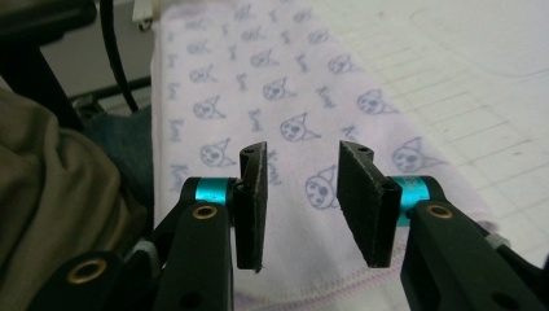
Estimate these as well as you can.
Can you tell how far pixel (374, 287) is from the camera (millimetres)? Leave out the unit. 143
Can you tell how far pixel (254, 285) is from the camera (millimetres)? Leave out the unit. 151
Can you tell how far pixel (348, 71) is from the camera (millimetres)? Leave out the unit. 254
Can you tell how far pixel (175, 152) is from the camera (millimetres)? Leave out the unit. 222
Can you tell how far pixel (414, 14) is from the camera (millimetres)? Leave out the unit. 315
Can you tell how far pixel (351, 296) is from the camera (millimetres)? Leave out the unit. 142
